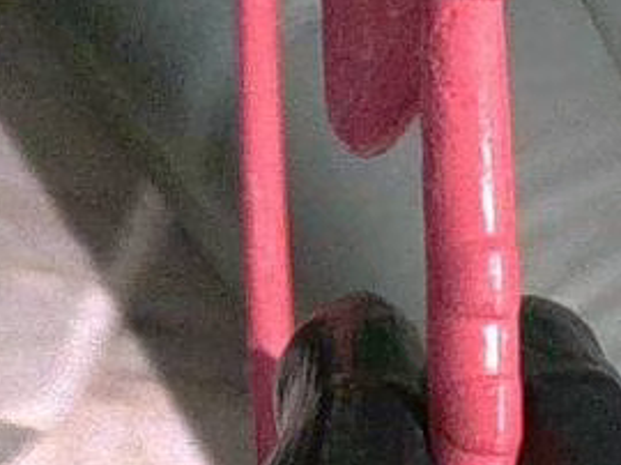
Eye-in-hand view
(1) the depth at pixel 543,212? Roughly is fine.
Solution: 43 cm.
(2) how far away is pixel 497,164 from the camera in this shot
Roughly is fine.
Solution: Pixel 497,164 sits about 6 cm away.
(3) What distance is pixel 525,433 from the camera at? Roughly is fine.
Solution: Depth: 7 cm.
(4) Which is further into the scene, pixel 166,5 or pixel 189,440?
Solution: I'd go with pixel 189,440.
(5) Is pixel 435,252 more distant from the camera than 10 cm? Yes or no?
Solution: no
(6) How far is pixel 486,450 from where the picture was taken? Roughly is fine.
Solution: Roughly 6 cm.
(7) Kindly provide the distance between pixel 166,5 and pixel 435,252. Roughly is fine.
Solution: Looks like 47 cm.
